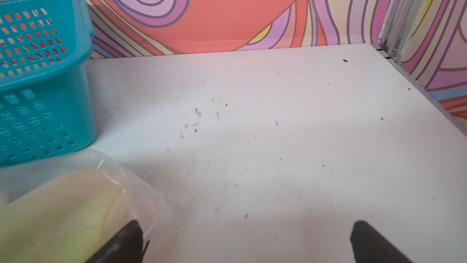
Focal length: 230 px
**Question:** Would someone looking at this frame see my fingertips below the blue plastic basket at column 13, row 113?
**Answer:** Yes.

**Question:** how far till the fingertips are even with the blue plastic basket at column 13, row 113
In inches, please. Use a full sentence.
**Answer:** The forward distance from the fingertips along the gripper's axis to the blue plastic basket is 4.0 inches.

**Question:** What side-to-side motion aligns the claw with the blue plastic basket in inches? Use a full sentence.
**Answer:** The side offset from the fingertips to the blue plastic basket works out to 7.8 inches to the left.

